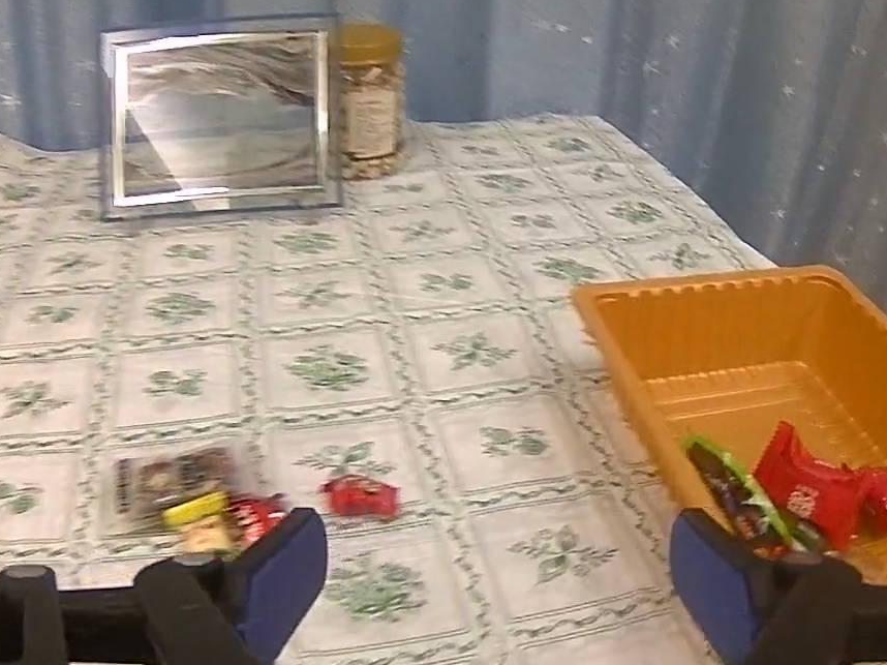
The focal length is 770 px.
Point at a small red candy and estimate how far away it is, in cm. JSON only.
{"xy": [362, 494], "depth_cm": 39.1}
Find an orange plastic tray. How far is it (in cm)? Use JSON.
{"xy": [801, 323], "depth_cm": 52.8}
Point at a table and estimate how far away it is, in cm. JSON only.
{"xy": [316, 323], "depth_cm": 53.0}
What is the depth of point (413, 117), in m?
0.96
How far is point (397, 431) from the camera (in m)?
0.45
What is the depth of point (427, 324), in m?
0.54
